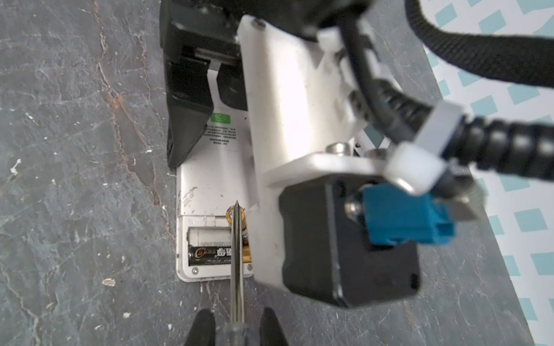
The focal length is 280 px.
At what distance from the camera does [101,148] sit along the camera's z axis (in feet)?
0.517

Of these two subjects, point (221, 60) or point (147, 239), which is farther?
point (147, 239)

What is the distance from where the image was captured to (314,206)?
0.077 metres

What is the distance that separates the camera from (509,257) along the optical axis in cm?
50.7

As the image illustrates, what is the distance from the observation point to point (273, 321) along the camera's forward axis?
0.264 ft

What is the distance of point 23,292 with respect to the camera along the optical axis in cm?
11.8

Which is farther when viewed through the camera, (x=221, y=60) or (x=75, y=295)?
(x=75, y=295)

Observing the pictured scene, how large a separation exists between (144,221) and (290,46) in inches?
5.07

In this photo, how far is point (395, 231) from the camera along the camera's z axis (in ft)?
0.229

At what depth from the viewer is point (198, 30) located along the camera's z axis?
95mm

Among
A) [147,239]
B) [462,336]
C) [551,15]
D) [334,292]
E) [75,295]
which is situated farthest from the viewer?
[551,15]

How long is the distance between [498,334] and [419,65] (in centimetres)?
38.5

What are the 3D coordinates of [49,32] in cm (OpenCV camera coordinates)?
(-14.3, -8.3, 15.6)

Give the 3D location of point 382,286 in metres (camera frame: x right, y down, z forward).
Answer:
(0.026, 0.027, 0.075)

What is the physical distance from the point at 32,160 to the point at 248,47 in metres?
0.132

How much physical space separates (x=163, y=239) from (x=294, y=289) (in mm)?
114

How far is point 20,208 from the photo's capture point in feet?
0.410
